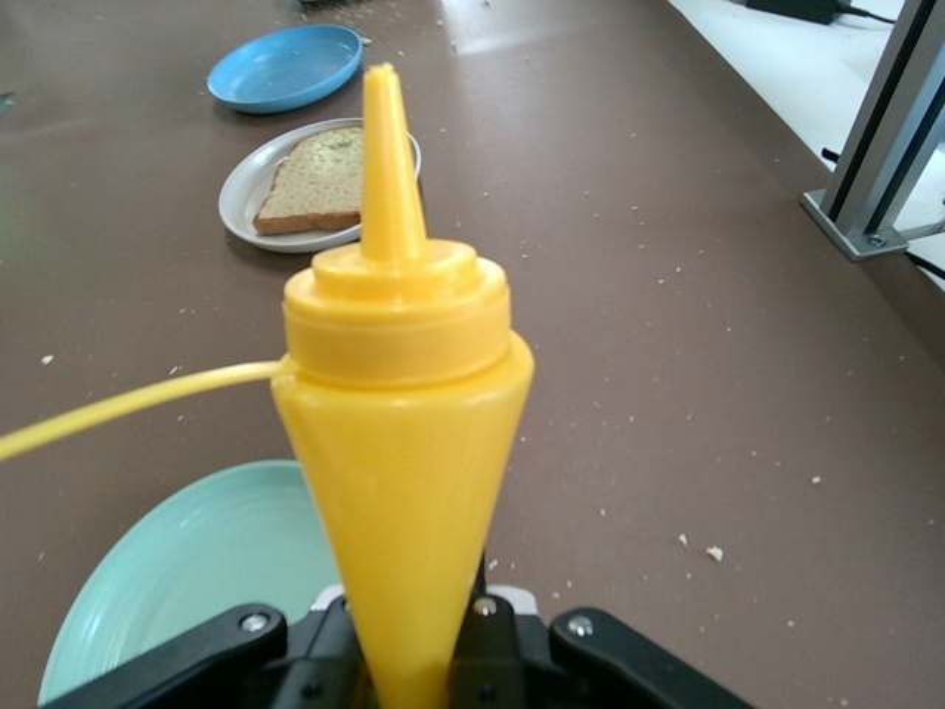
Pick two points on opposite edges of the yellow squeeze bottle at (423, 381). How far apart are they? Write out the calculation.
Real size ≈ 4.2 cm
Edges: (286, 429), (526, 346)
Size in the image = √((526 - 286)² + (429 - 346)²) = 254 px
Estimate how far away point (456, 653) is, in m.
0.101
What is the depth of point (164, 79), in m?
0.782
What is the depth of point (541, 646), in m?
0.111
